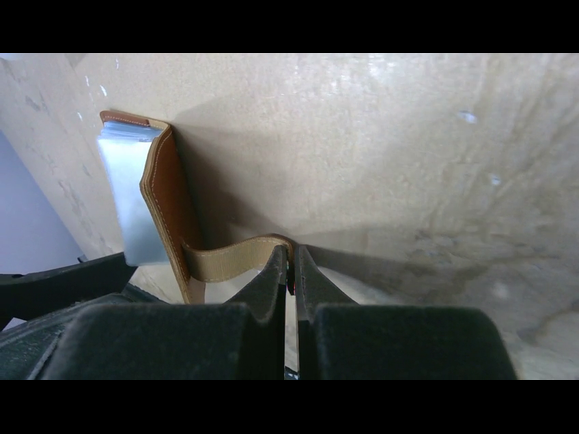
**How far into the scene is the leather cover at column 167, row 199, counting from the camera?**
The leather cover at column 167, row 199 sits about 162 millimeters away.

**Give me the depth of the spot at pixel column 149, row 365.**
Estimated at 30 millimeters.

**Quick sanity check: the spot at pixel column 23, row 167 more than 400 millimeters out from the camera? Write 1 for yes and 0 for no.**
1

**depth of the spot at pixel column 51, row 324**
It's 147 millimeters away.

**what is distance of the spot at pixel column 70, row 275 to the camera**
Close to 210 millimeters.

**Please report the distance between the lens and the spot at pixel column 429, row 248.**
106 millimeters, roughly.

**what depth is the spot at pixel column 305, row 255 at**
I'd say 127 millimeters.

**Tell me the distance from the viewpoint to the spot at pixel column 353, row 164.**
108 millimeters.

